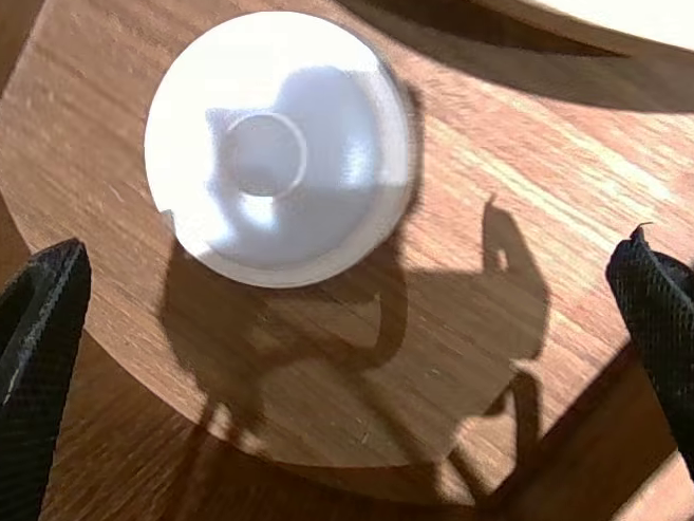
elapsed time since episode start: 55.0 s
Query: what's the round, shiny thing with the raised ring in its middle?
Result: Looks like an upside-down white bowl or a lid
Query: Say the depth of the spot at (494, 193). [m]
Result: 0.245
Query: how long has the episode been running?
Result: It's been running for 55.0 s.
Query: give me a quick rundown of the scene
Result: A round, shiny white object sits on a rounded wooden board or tabletop in bright light. Dark gripper fingers show at the left and right edges, and strong shadows fall across the wood. Part of another pale object is visible at the top right.
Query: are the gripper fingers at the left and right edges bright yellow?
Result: No, they're black.
